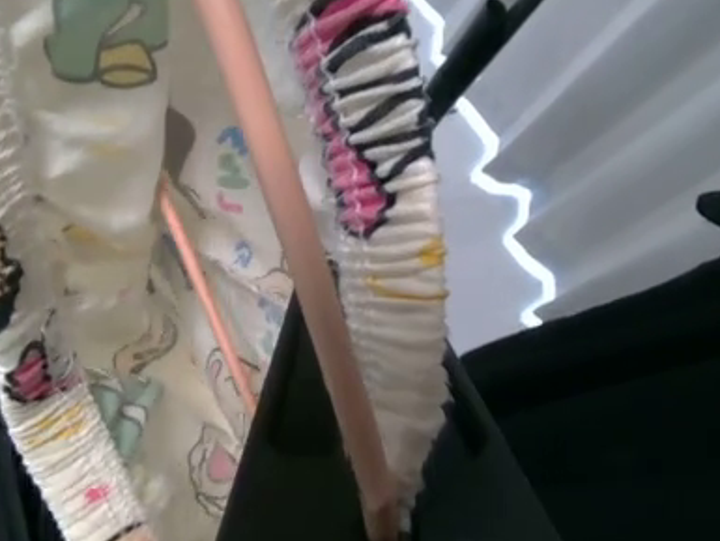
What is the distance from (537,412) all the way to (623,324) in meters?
0.126

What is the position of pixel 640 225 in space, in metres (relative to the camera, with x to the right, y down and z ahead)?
(0.561, -0.089, 1.283)

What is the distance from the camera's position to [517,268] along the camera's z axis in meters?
1.479

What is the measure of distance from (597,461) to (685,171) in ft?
2.704

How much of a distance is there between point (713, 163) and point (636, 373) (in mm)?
719

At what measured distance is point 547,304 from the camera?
57.26 inches

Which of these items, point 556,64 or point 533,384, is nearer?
point 533,384

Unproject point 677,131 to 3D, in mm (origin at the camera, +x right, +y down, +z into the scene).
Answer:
(575, -251, 1167)

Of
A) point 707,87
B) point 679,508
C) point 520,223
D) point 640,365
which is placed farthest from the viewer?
point 520,223

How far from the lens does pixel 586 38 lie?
1313 millimetres

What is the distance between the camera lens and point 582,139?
4.590 feet

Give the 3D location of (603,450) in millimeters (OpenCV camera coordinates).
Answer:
(207, 155, 538)

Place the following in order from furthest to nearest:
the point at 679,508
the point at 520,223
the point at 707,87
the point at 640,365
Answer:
the point at 520,223
the point at 707,87
the point at 640,365
the point at 679,508

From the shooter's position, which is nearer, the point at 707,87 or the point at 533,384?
the point at 533,384

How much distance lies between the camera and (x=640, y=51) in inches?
47.97

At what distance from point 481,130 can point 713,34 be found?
0.576 metres

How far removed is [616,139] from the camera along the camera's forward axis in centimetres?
131.4

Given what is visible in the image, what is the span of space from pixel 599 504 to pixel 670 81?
0.966 metres

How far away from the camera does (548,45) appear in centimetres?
140.2

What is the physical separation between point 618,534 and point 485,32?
50.1cm

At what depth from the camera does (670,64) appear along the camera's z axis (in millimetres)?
1192

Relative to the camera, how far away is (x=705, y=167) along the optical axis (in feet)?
3.745

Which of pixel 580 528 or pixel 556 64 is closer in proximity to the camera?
pixel 580 528
